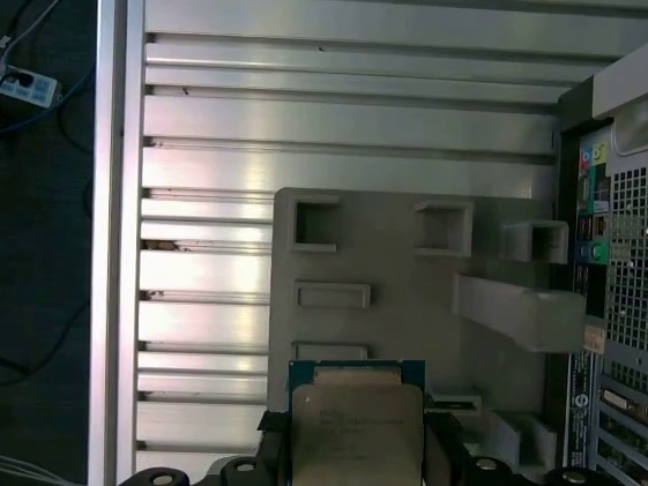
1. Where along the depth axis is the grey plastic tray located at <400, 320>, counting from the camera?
That's 35.1 centimetres.
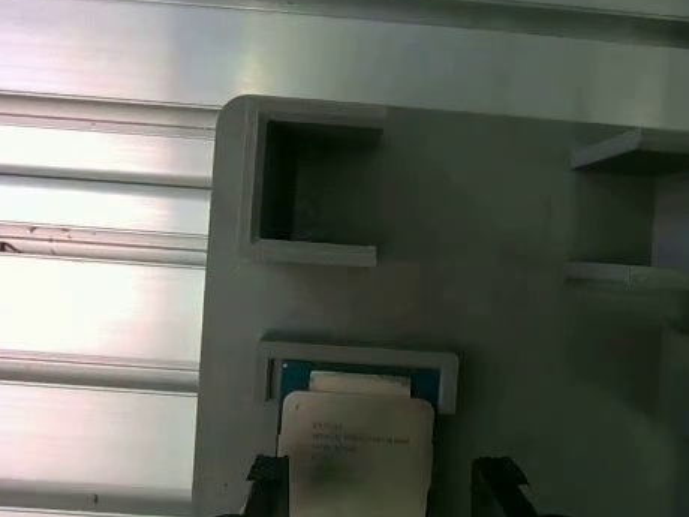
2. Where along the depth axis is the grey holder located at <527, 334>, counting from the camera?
That's 18.0 centimetres.
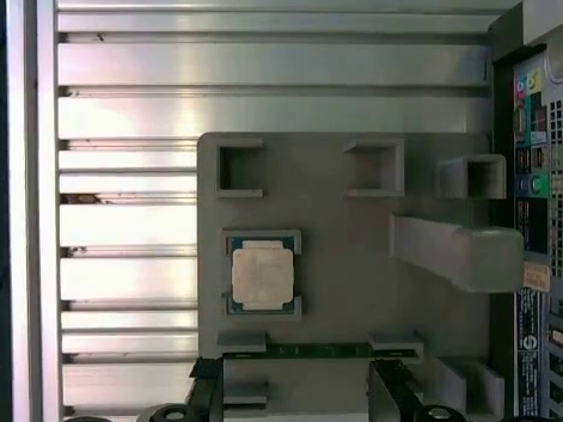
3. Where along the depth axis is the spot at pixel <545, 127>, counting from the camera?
That's 30.4 centimetres.
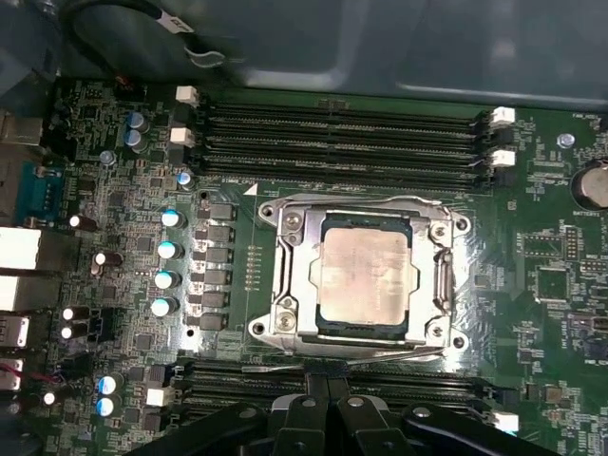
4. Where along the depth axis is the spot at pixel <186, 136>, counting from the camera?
That's 17.1 centimetres.
